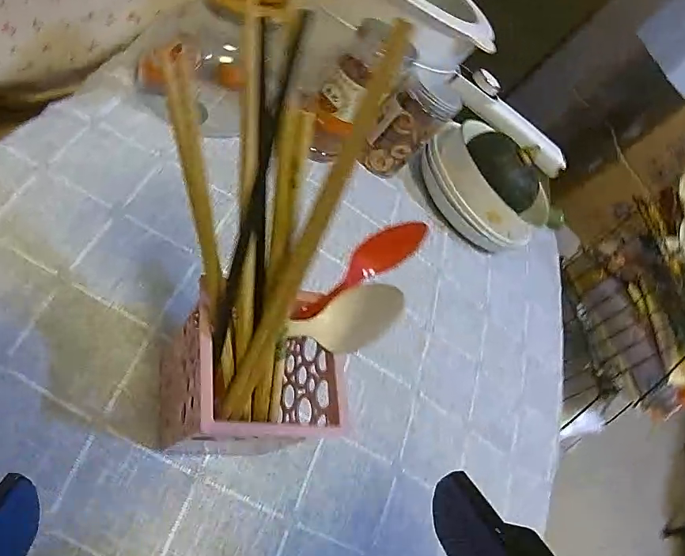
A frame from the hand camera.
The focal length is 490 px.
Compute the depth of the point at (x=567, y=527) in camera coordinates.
Its depth is about 86.5 cm.
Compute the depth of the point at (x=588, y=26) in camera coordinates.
Its depth is about 65.3 cm.
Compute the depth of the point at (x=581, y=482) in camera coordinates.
Its depth is about 95.4 cm.
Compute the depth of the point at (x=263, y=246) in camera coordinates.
Its depth is about 21.3 cm.
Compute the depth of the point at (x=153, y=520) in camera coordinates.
Its depth is about 24.6 cm.
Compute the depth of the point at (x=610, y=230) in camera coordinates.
Its depth is about 75.0 cm.
